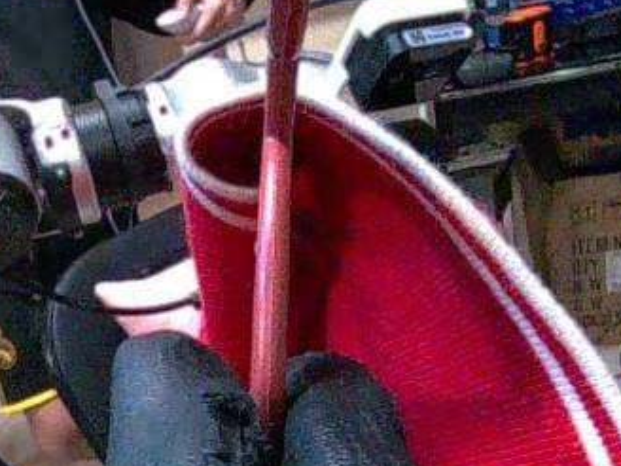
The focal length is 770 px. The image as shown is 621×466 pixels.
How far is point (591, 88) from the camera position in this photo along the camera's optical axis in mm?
1266

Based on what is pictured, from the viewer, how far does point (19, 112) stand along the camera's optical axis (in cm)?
40.0

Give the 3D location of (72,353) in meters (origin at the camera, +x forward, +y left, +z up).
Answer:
(0.799, 0.261, -0.132)

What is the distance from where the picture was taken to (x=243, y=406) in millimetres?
74

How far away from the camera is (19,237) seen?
1.251 ft

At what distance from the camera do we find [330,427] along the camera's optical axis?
0.073 meters

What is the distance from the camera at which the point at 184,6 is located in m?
0.921

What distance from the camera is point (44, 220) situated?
40.3cm

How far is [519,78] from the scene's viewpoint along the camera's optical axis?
1285mm

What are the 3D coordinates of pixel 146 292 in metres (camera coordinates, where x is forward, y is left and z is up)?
(0.829, 0.183, -0.067)

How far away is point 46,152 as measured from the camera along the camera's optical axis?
1.315ft

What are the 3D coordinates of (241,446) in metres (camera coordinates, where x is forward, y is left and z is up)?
(0.067, 0.006, -0.019)
